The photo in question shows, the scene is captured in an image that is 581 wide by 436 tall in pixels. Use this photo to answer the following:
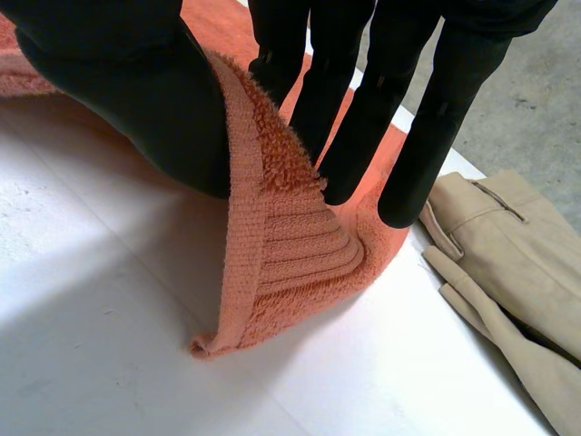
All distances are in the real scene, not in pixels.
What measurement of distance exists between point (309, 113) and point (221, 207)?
2.48 inches

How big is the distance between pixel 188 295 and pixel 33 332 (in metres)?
0.050

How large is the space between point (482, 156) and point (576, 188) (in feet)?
0.449

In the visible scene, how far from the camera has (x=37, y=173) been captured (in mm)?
139

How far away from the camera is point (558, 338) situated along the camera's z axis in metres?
0.206

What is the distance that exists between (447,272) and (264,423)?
16.4 centimetres

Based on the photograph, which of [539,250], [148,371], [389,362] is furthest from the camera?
[539,250]

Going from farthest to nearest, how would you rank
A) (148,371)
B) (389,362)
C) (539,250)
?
(539,250), (389,362), (148,371)

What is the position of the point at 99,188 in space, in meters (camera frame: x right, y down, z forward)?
(-0.078, -0.011, 0.148)

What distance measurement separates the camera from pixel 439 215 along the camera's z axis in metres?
0.254

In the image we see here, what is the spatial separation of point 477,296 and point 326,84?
17.3cm

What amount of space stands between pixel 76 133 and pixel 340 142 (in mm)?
116

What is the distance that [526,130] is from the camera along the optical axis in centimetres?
52.8

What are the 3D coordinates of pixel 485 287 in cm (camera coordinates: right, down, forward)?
(12.9, 4.7, 23.1)

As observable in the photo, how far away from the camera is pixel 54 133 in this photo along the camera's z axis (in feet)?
0.499

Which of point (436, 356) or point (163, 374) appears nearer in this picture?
point (163, 374)

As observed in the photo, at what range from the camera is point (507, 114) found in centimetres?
53.0

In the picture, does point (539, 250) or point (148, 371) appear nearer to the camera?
point (148, 371)

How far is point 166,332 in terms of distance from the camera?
0.424ft

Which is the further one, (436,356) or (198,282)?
(436,356)

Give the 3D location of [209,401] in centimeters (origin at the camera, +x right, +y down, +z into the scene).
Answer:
(-2.7, 6.5, 12.4)

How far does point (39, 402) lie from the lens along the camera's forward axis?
0.103m

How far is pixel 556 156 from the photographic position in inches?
20.60
